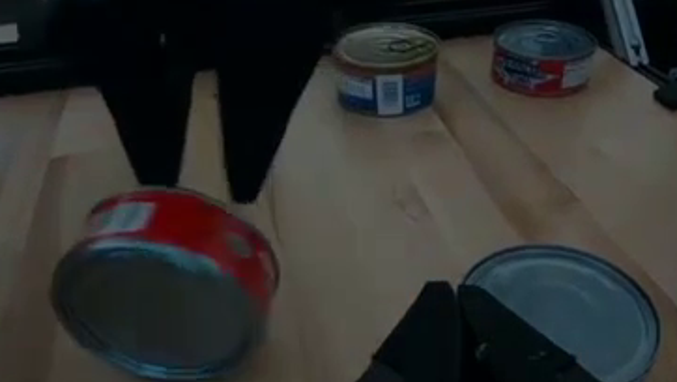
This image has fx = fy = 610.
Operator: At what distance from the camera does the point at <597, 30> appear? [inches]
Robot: 22.3 inches
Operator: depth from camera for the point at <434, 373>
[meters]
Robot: 0.069 meters
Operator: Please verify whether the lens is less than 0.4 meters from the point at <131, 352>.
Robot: yes
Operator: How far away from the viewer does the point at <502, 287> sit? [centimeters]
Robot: 25.9 centimeters
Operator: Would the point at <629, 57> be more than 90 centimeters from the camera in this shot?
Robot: no
